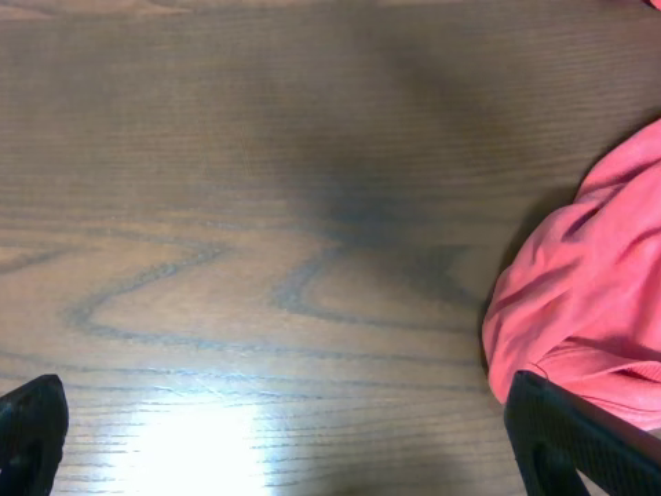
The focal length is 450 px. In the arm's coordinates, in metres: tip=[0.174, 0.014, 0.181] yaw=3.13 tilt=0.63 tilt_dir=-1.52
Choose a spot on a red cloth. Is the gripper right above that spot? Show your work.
Red cloth: at (606, 318)
Where the gripper would land: (296, 360)
Gap right in the picture ≈ 0.193 m
Gap up in the picture ≈ 0.026 m
Picture right, in the arm's axes = (cos(yaw), sin(yaw)) = (cos(3.13), sin(3.13)) = (-1.000, 0.012)
Picture up, in the arm's axes = (-sin(yaw), cos(yaw)) = (-0.012, -1.000)
Move = gap right · picture right + gap up · picture up = 0.193 · (-1.000, 0.012) + 0.026 · (-0.012, -1.000) = (-0.193, -0.024) m
New position = tip + move = (0.174, 0.014) + (-0.193, -0.024) = (-0.019, -0.010) m
Distance to move = √((-0.193)² + (-0.024)²) = 0.194 m
Lined up (within 0.02 m)? 0.194 ≥ 0.02, so no
